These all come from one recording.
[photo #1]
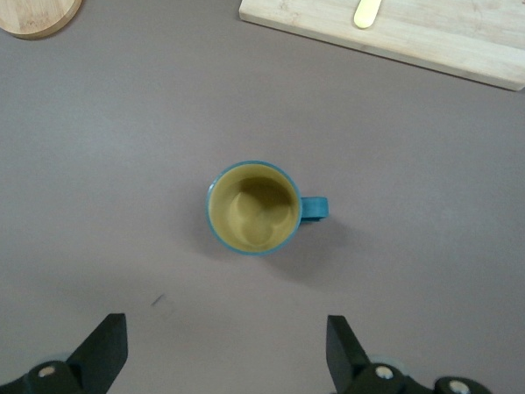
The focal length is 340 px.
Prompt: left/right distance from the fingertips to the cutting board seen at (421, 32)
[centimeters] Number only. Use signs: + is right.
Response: +20.3

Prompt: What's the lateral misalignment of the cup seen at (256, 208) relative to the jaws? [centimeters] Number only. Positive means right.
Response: +1.8

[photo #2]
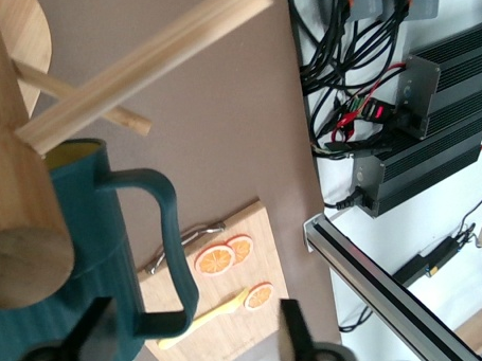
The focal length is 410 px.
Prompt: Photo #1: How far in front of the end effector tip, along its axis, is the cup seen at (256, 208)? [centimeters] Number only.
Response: 17.0

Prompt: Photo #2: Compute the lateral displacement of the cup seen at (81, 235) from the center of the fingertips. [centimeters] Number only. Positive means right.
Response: -4.2

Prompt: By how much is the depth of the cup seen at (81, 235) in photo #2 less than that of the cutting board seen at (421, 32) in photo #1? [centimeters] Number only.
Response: 22.2

